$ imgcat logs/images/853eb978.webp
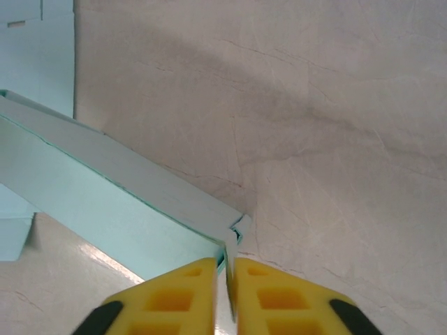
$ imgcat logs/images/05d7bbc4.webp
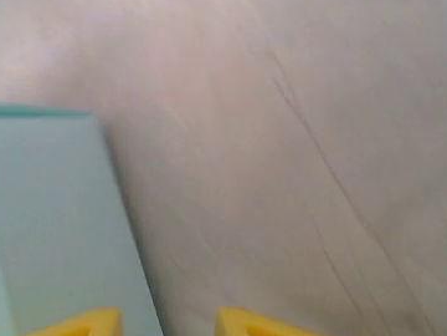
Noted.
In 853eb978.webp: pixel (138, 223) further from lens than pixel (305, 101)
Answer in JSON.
{"estimate": false}
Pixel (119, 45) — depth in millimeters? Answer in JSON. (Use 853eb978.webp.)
{"estimate_mm": 254}
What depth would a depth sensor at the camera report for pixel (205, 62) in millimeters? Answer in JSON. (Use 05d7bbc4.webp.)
{"estimate_mm": 116}
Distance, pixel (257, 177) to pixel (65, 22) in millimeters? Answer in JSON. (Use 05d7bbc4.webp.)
{"estimate_mm": 79}
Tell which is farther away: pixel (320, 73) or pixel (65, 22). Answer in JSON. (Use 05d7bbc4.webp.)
{"estimate": "pixel (65, 22)"}
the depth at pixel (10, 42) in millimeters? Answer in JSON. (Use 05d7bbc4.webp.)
{"estimate_mm": 159}
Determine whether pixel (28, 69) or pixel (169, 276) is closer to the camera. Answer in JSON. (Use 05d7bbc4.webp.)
{"estimate": "pixel (169, 276)"}
